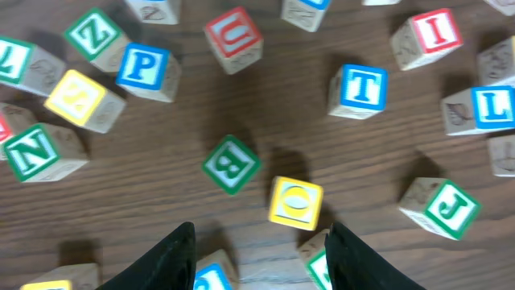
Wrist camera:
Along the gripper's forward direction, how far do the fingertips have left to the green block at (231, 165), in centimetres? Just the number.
7.6
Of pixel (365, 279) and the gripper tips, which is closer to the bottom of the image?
Pixel (365, 279).
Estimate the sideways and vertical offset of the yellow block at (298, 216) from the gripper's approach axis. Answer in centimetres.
2.6 right, 4.2 down
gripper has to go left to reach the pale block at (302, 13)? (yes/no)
No.
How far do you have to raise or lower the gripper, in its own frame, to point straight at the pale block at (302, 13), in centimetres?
7.5 up
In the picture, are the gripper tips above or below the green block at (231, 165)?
Below.
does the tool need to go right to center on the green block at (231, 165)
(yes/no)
No.
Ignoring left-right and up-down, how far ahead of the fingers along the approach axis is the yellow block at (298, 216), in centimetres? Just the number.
6.0
